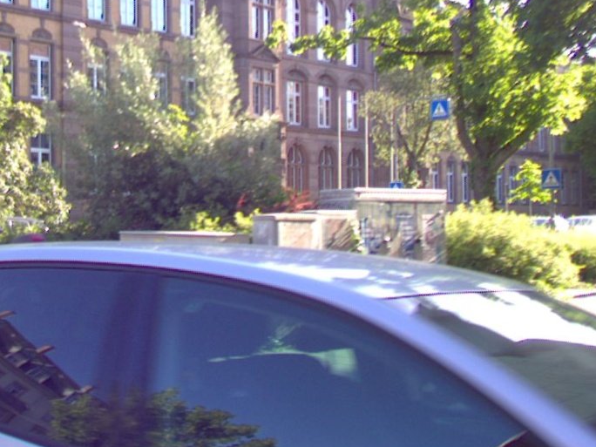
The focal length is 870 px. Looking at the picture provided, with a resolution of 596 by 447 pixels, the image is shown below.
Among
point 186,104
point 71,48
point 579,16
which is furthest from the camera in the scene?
point 71,48

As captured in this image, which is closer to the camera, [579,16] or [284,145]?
[284,145]

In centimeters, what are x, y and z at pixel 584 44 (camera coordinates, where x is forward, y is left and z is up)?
(1726, -501, 317)

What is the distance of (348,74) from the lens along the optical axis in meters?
59.1

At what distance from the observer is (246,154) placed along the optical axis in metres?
11.4

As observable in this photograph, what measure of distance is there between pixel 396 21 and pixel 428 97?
55.2 feet

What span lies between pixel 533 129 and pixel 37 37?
2460 centimetres

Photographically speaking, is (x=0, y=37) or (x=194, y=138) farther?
(x=0, y=37)

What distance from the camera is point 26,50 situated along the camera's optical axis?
39184 millimetres

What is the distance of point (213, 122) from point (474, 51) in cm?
1606

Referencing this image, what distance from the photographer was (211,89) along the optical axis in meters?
11.0

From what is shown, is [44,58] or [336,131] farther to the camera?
[336,131]

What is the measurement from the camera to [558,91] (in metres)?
23.5

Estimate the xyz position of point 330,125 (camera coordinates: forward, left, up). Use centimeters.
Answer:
(5829, -190, 624)

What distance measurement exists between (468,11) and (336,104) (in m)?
33.0

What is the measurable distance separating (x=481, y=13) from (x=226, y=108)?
53.5ft

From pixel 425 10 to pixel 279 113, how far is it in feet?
53.2

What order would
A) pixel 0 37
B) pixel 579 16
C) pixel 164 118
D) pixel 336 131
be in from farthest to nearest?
1. pixel 336 131
2. pixel 0 37
3. pixel 579 16
4. pixel 164 118

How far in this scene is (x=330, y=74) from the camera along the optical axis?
57669mm

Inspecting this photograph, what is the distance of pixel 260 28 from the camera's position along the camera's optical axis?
5017cm

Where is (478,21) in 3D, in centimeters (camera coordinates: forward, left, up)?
(2376, -443, 504)

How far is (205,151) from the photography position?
10.4 metres

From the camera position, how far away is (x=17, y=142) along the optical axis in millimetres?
32015
